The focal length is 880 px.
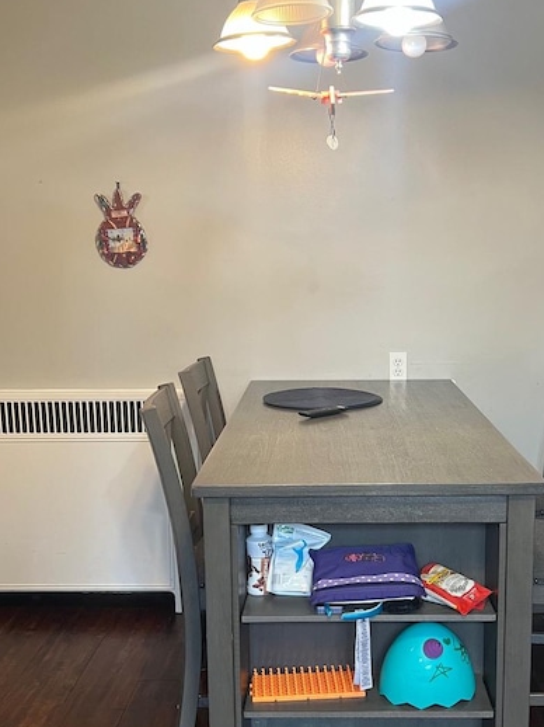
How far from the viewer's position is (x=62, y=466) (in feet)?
10.9

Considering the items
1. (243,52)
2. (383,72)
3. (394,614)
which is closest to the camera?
(394,614)

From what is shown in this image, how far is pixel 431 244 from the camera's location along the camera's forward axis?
3.17 m

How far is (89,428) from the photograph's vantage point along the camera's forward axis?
10.8 feet

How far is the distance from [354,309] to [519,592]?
161cm

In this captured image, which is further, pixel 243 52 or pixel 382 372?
pixel 382 372

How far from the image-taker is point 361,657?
1.88 m

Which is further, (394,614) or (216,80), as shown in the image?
(216,80)

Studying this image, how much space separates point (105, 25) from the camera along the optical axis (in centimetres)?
318

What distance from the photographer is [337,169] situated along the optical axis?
316 cm

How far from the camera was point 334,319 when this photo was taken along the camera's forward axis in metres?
3.22

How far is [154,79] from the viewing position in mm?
3183

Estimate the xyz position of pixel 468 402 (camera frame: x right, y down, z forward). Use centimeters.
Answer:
(62, 12, 275)

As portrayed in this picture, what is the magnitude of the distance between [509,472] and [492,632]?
1.22ft

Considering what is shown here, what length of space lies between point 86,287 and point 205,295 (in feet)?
1.42

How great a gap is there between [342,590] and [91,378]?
179 centimetres

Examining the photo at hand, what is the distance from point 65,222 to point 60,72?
1.67ft

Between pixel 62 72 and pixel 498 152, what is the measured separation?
1543mm

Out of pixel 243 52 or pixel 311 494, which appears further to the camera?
pixel 243 52

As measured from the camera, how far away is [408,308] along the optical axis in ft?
10.5

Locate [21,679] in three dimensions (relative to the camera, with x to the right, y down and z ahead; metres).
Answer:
(-0.79, 1.00, 2.79)

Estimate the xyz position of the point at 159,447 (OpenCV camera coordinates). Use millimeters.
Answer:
(-268, 200, 2121)

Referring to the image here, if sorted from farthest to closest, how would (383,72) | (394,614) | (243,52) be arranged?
(383,72) → (243,52) → (394,614)
